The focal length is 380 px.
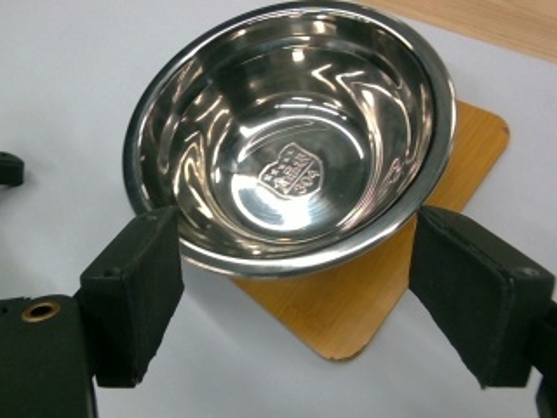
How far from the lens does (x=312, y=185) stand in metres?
0.188

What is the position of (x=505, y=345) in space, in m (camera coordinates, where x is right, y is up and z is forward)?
(0.041, -0.024, 0.069)

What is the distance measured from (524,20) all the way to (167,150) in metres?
0.230

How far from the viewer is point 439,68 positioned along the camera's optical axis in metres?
0.146

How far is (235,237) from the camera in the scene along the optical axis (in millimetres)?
171

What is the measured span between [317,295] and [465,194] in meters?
0.081

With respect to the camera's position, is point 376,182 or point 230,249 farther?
point 376,182

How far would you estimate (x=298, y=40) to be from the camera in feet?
0.617

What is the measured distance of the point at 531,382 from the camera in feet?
0.463

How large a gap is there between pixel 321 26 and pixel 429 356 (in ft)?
0.502

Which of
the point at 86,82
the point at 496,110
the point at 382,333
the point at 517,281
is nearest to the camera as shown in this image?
the point at 517,281

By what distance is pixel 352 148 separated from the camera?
18.9 cm

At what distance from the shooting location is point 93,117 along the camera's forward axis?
25.7 cm

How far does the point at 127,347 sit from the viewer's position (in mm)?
69

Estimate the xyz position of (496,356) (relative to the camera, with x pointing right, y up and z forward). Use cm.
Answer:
(4.0, -2.7, 6.9)

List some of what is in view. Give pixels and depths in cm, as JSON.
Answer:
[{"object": "steel bowl", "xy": [289, 138], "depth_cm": 20.0}, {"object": "wooden mat", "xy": [348, 302], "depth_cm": 16.3}]

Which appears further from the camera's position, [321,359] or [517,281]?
[321,359]

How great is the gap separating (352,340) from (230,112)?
12.7 cm
